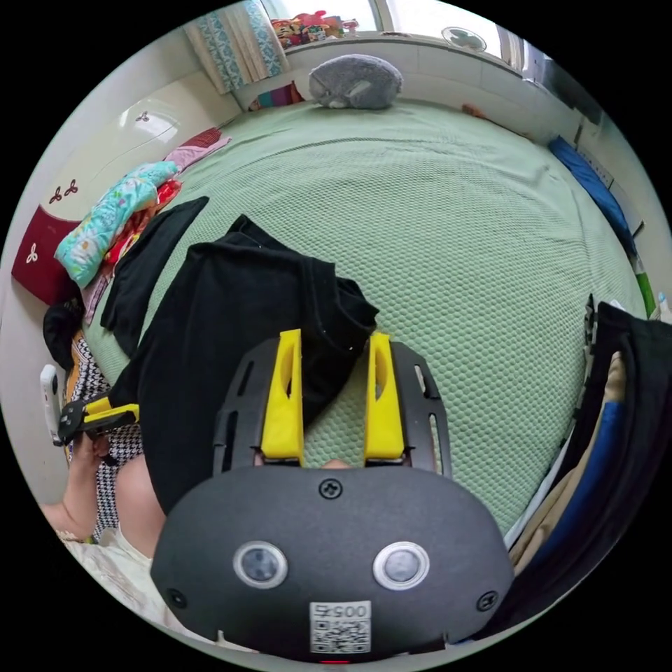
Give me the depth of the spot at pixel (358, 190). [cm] 22.7 cm
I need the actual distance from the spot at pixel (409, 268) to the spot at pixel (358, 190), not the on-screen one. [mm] 152 mm
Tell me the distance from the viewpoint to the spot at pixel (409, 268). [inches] 7.1 in
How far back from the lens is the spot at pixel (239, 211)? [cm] 26.4 cm
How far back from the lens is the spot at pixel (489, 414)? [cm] 12.9 cm
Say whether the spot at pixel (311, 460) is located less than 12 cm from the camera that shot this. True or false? false
